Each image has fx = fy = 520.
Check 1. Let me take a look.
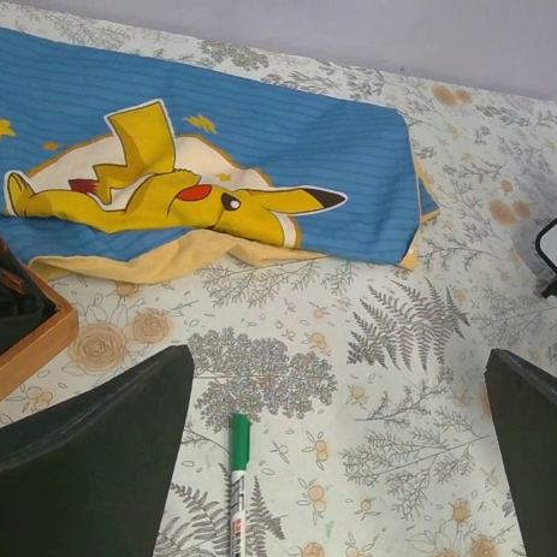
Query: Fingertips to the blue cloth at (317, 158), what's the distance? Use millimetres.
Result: 423 millimeters.
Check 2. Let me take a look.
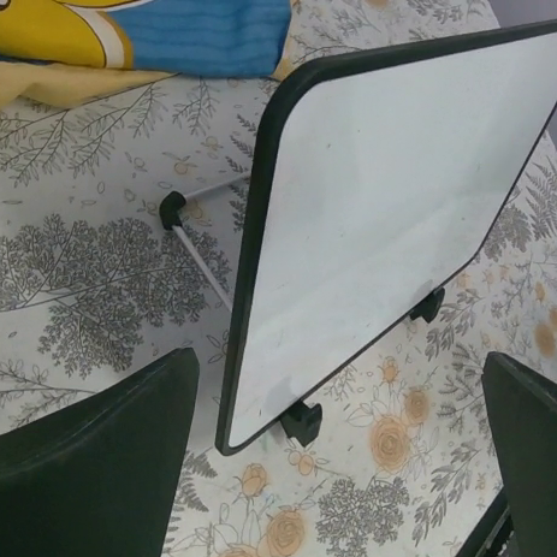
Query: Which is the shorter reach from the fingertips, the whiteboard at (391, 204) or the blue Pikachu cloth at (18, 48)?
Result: The whiteboard.
